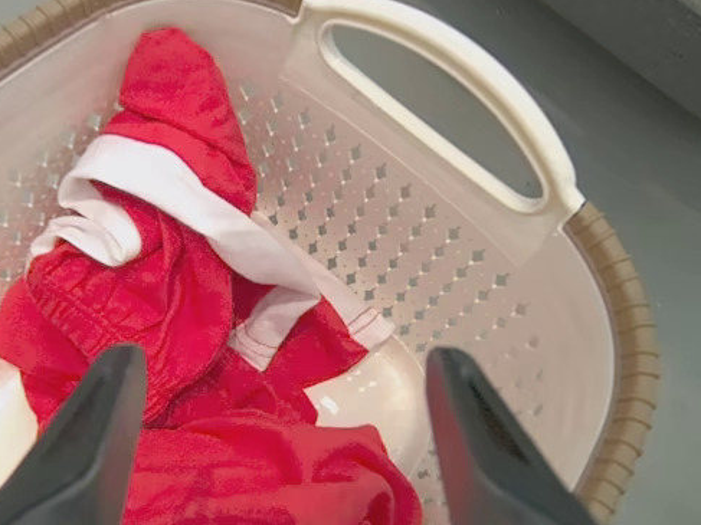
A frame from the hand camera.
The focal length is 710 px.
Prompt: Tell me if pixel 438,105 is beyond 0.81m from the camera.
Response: no

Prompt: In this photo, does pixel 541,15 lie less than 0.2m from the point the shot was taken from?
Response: no

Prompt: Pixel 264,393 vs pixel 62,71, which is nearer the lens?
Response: pixel 62,71

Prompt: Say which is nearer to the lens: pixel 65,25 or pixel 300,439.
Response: pixel 65,25

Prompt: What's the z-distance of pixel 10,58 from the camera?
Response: 0.219m

